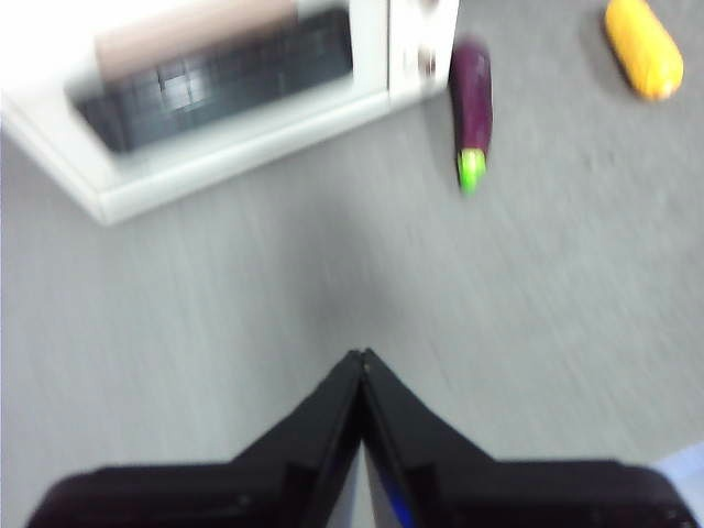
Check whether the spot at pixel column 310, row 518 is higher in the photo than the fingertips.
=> No.
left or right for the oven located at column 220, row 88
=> The answer is left.
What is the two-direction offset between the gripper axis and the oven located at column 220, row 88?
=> It's 11.5 centimetres to the left and 6.3 centimetres up.
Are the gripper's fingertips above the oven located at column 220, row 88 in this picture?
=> No.
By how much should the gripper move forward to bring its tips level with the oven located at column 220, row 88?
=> I'd say 32.8 centimetres.
